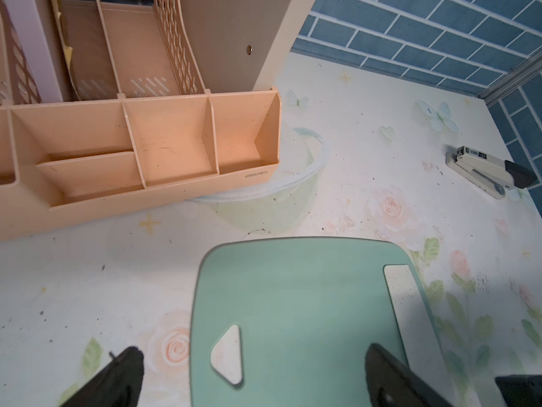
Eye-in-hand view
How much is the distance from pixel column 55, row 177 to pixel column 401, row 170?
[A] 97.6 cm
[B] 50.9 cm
[B] 50.9 cm
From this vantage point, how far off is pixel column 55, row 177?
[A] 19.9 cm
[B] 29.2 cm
[A] 19.9 cm
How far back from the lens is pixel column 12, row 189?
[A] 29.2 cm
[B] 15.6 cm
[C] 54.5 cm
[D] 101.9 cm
[B] 15.6 cm
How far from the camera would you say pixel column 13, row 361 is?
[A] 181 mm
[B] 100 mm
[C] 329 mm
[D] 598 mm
[A] 181 mm
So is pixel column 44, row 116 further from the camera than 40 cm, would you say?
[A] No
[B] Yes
[A] No
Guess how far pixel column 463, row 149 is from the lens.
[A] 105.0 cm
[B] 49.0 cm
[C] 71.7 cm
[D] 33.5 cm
[B] 49.0 cm
